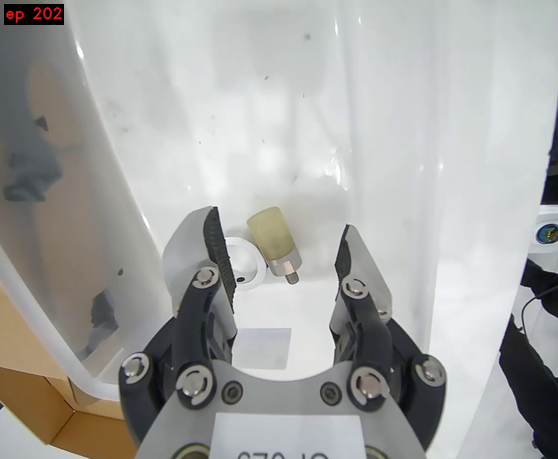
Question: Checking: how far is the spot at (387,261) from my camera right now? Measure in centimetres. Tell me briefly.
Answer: About 18.0 cm.

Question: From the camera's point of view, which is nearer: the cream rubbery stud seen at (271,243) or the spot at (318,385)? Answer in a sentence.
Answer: The spot at (318,385) is the nearer one.

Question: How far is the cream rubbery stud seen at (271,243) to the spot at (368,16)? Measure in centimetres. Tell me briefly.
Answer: 14.8 cm

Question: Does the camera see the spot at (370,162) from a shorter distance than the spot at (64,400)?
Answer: yep

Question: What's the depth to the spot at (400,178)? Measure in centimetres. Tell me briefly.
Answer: Around 15.4 cm.

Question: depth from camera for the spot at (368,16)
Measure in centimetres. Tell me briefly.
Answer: 12.1 cm from the camera.

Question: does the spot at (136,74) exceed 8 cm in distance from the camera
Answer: yep

